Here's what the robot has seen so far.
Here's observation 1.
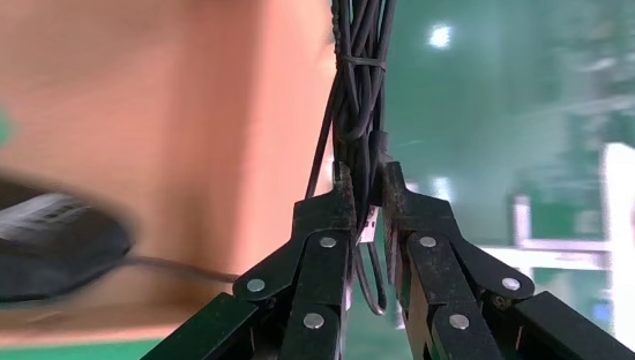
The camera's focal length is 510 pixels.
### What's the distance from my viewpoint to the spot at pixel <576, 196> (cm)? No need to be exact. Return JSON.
{"value_cm": 237}

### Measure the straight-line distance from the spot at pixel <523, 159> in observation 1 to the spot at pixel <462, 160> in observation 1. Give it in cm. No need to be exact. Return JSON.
{"value_cm": 50}

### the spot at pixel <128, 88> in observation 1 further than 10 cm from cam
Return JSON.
{"value": true}

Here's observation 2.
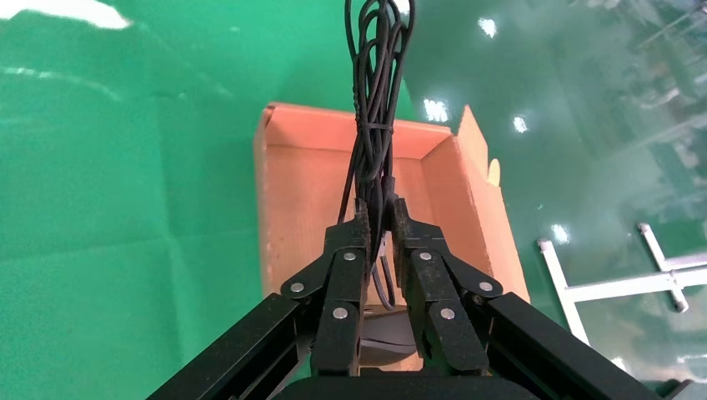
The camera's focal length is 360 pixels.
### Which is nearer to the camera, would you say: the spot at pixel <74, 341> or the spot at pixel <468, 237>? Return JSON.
{"value": "spot at pixel <74, 341>"}

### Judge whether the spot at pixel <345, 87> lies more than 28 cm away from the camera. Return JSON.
{"value": true}

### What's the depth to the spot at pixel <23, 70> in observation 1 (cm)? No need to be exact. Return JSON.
{"value_cm": 29}

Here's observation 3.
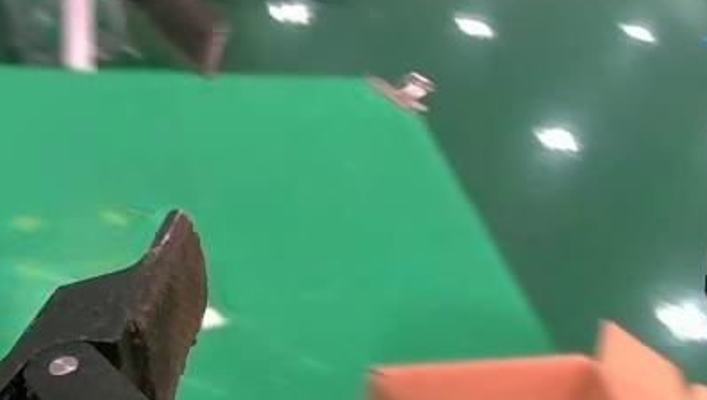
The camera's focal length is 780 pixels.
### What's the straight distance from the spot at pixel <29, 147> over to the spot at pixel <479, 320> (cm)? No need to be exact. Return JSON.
{"value_cm": 45}

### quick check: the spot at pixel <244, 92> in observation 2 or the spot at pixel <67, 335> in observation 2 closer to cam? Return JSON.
{"value": "spot at pixel <67, 335> in observation 2"}

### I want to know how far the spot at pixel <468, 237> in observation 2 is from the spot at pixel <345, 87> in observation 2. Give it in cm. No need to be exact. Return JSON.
{"value_cm": 21}

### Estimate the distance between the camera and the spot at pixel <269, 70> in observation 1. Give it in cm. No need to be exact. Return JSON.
{"value_cm": 33}

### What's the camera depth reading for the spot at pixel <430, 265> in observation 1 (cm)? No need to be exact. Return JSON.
{"value_cm": 10}

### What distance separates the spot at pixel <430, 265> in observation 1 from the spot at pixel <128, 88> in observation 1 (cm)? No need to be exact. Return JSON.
{"value_cm": 29}

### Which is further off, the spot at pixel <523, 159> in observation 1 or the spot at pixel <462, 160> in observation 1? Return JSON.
{"value": "spot at pixel <523, 159> in observation 1"}

